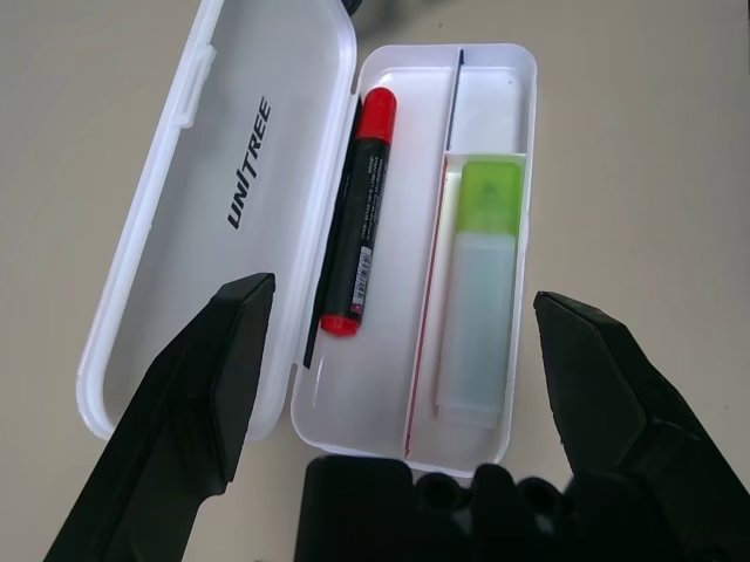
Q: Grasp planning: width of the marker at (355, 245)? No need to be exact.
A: 15 mm
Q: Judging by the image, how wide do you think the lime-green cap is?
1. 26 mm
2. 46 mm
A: 1
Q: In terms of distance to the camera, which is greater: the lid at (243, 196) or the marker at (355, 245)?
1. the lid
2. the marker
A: 2
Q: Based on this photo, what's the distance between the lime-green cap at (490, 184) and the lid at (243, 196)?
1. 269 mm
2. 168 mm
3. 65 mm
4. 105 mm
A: 4
